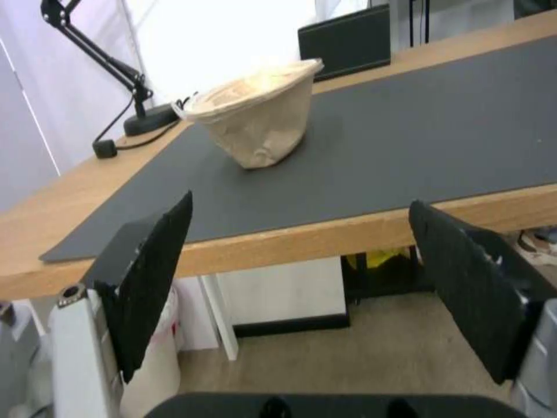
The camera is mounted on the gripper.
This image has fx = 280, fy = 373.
est. distance point (538, 346) to point (353, 337) (centimetres): 112.8
distance from point (66, 96) to point (17, 191) (centimetres): 26.7
Euclidean point (493, 190)–point (463, 84) (centimetres): 24.8
point (419, 270) depth estimate (centimetres): 120.0
point (463, 84)-point (538, 346) closer to camera: point (538, 346)
point (17, 191) camera range (centimetres): 86.5
point (493, 190) depth (centimetres): 20.2
nearest to cam (point (353, 337)|point (66, 96)): point (66, 96)
